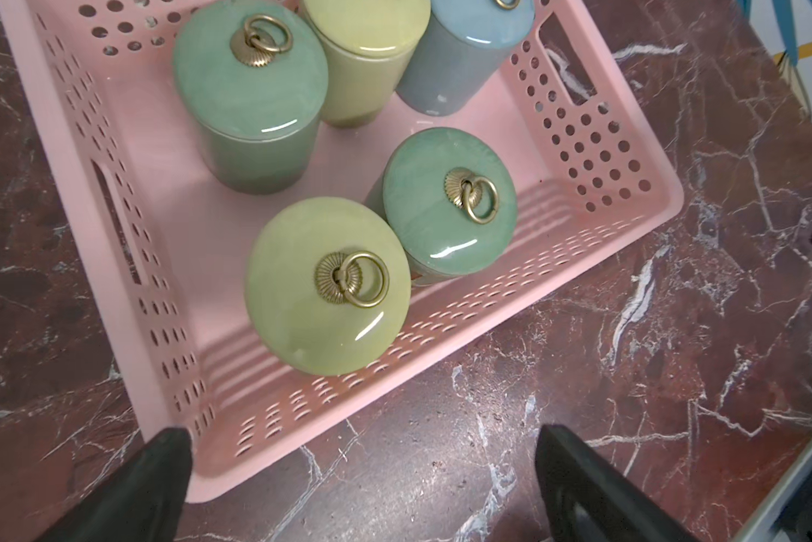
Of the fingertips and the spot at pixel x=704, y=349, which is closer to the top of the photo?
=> The spot at pixel x=704, y=349.
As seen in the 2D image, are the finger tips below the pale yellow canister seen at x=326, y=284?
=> Yes.
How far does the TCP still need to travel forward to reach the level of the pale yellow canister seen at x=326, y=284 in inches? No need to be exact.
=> Around 3 inches.
